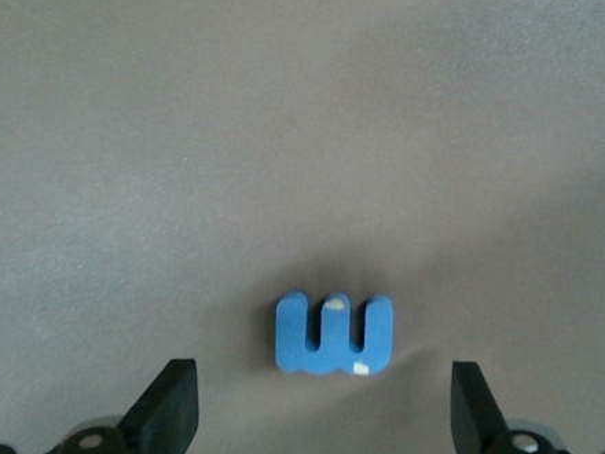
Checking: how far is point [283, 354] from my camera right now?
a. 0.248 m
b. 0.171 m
b. 0.171 m
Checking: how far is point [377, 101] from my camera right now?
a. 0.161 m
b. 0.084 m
a. 0.161 m
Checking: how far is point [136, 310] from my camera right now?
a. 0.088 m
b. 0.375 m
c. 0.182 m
c. 0.182 m
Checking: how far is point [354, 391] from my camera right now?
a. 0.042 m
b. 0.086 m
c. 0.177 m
c. 0.177 m
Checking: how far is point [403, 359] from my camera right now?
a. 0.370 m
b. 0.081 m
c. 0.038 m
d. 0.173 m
d. 0.173 m
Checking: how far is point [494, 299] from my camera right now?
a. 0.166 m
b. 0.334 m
a. 0.166 m
